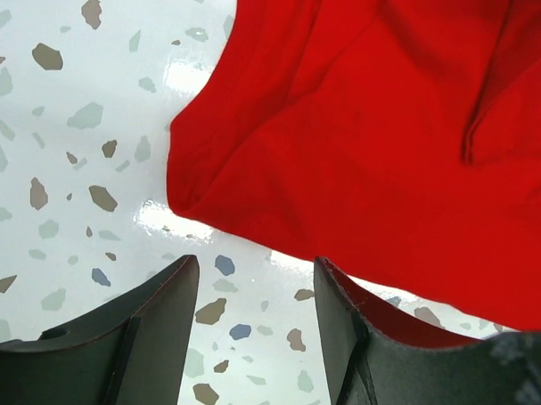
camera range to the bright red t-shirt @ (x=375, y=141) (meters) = 0.215
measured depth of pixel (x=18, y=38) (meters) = 0.212
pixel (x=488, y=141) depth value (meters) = 0.218
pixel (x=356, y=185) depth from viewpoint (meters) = 0.220
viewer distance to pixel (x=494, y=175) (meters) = 0.224
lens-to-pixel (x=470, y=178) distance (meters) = 0.223
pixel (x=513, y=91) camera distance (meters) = 0.215
